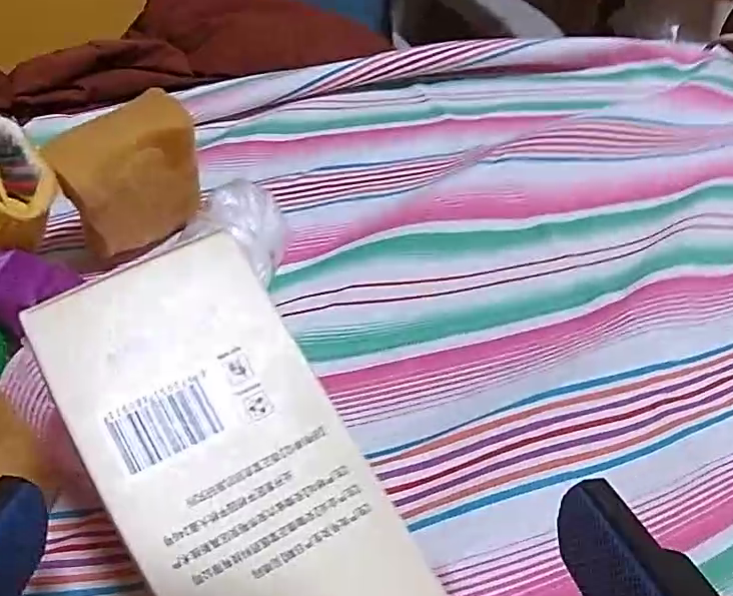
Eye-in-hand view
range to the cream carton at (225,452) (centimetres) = 11
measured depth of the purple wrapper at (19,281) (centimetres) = 19
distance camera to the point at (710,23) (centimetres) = 96
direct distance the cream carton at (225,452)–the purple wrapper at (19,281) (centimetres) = 13
